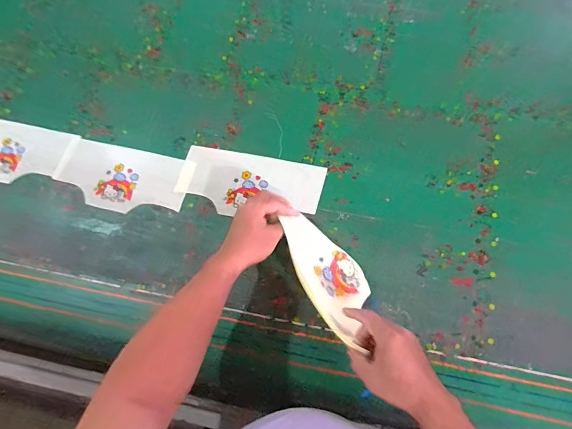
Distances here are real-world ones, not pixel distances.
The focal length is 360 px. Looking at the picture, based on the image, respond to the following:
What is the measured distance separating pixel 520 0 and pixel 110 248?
1064mm

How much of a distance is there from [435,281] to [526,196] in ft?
0.825

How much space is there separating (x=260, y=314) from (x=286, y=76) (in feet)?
1.677

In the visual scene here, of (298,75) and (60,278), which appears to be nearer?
(60,278)

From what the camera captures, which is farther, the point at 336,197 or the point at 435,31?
the point at 435,31

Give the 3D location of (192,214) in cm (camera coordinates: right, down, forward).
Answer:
(-17.9, 0.1, 71.9)

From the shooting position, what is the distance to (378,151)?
0.723m

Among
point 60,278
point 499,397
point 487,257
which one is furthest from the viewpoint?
point 60,278

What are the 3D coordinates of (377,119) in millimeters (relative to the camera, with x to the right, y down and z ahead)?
(191, -197, 749)

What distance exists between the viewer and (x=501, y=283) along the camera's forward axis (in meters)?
0.625

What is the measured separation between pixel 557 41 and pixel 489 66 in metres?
0.176

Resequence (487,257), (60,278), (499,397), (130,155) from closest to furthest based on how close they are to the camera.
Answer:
(499,397) < (487,257) < (60,278) < (130,155)

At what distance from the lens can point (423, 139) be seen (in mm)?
721

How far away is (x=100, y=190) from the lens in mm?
762

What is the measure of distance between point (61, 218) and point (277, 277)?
45.4 centimetres

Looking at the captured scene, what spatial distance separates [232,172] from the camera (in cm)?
74.4

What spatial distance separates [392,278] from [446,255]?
0.360 feet

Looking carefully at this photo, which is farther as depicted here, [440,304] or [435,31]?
[435,31]

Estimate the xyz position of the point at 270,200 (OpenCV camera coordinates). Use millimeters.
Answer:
(-24, -23, 609)

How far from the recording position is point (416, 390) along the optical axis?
450 mm

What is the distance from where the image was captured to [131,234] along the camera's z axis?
0.722 meters

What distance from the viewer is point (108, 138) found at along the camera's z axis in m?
0.796

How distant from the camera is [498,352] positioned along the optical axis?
580 millimetres
